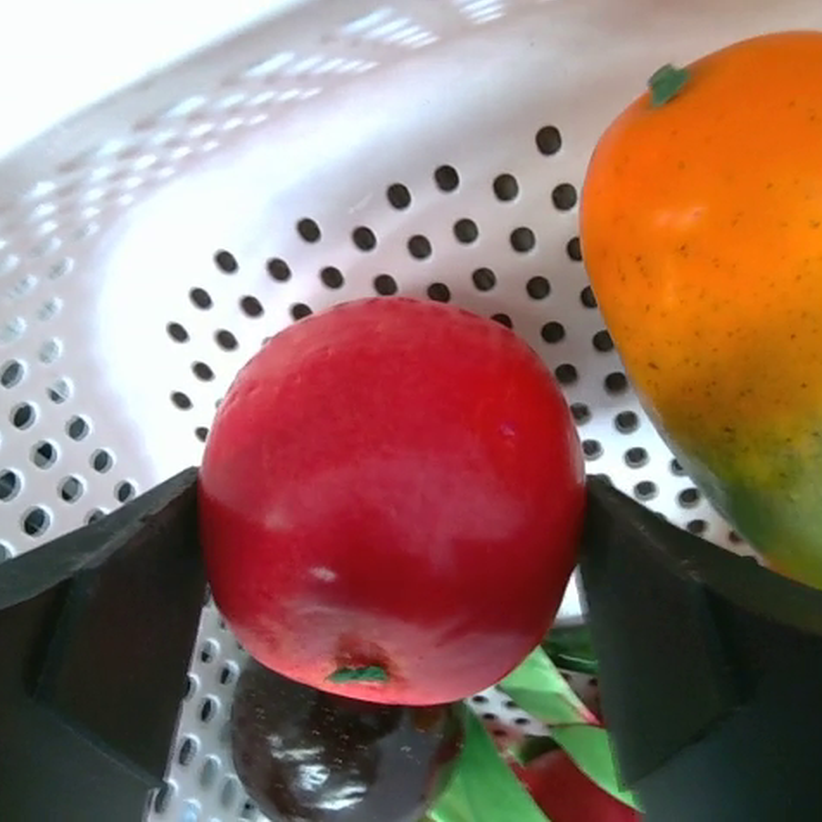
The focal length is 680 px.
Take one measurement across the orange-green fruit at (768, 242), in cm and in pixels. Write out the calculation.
Real size ≈ 8.3 cm
Opposite edges: (768, 35), (768, 555)
Size in pixels = 555 − 35 = 520 px
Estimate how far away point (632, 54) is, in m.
0.12
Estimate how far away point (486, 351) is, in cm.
12.3
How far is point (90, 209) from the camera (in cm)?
12.3
